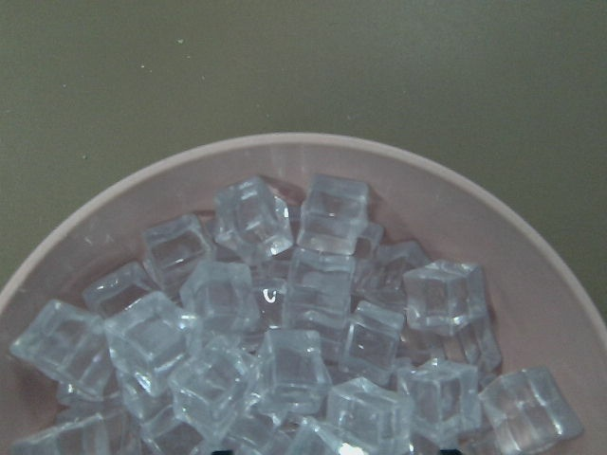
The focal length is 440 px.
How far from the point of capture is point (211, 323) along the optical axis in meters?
0.16

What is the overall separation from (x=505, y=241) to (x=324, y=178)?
6.7 centimetres

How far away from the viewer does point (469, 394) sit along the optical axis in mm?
167

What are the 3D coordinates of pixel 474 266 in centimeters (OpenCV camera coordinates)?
(6.5, 1.4, 16.8)

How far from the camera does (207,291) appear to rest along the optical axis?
0.16 meters

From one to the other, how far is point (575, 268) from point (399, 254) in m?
0.12

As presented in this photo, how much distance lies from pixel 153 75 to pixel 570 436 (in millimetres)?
256

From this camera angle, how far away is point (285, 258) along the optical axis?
0.548 feet

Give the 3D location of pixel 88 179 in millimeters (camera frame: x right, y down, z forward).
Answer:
(-115, -27, 236)

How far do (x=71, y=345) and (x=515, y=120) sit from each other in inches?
9.59

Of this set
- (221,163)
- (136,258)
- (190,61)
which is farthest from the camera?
(190,61)

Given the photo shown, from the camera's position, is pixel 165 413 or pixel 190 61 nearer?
pixel 165 413

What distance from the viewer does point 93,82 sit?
0.24 m

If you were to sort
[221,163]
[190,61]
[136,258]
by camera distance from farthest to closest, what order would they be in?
[190,61]
[136,258]
[221,163]

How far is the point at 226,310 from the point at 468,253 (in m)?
0.09

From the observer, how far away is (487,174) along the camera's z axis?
24.4 centimetres

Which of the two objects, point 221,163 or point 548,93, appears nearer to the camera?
point 221,163

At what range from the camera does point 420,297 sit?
6.80 inches

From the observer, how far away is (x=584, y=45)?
25.7cm

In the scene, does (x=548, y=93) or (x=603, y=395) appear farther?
(x=548, y=93)

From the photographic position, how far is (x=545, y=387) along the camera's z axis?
15.9 cm

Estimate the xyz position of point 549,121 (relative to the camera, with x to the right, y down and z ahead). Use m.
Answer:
(0.139, -0.061, 0.250)

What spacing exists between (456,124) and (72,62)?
21.7cm
